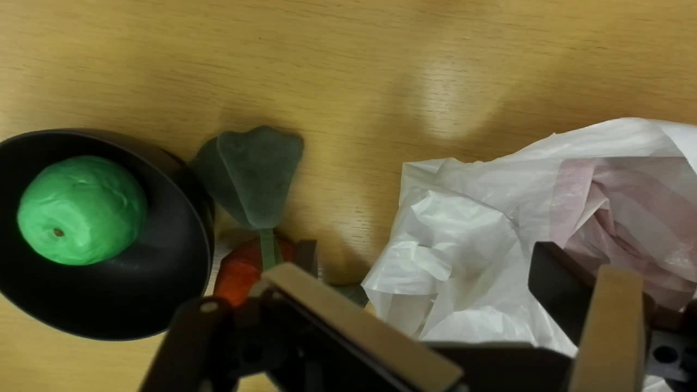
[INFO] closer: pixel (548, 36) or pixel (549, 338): pixel (549, 338)
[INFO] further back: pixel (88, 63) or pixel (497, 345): pixel (88, 63)
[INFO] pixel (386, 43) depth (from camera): 29.3 centimeters
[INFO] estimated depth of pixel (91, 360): 42.7 centimeters
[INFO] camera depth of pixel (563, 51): 29.4 centimeters
